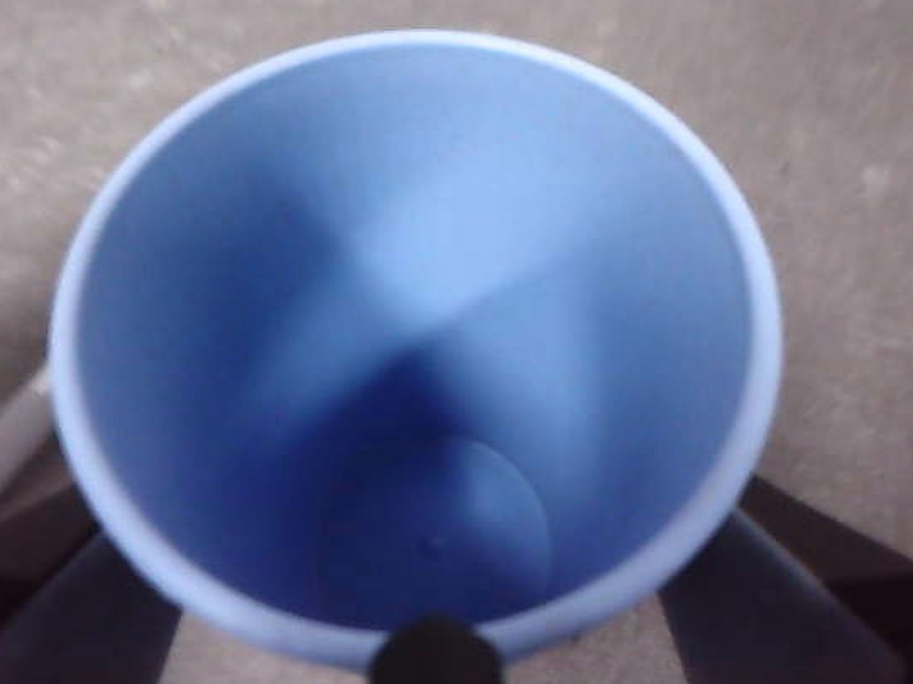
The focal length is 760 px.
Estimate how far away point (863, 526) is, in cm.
25.4
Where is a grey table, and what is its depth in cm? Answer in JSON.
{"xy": [75, 26], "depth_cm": 45.9}
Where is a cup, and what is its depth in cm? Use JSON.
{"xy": [411, 363], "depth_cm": 14.6}
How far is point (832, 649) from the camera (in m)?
0.077
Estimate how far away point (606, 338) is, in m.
0.115
